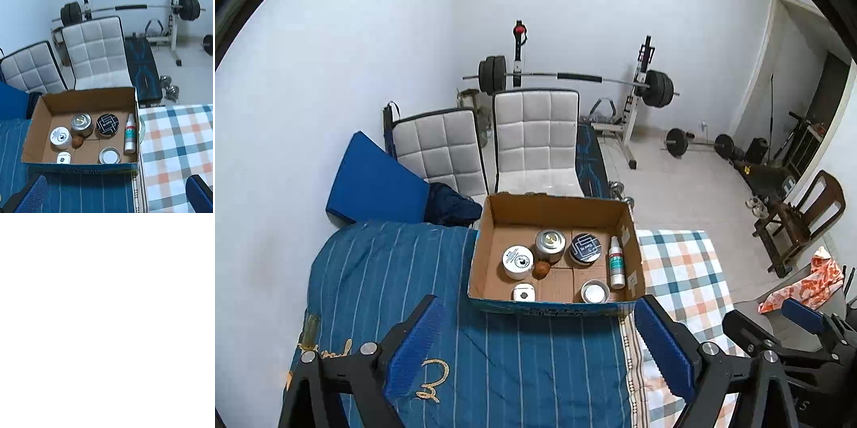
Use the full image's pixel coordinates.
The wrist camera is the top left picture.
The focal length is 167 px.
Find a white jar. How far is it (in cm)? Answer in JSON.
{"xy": [60, 138], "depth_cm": 49.8}
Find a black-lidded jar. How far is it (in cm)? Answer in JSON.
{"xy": [107, 124], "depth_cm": 51.4}
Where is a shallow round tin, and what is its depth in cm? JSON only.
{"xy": [109, 155], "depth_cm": 46.4}
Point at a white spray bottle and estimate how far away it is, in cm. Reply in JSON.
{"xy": [130, 136], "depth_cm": 48.0}
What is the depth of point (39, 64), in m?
0.89
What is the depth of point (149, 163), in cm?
46.3
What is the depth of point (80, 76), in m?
1.14
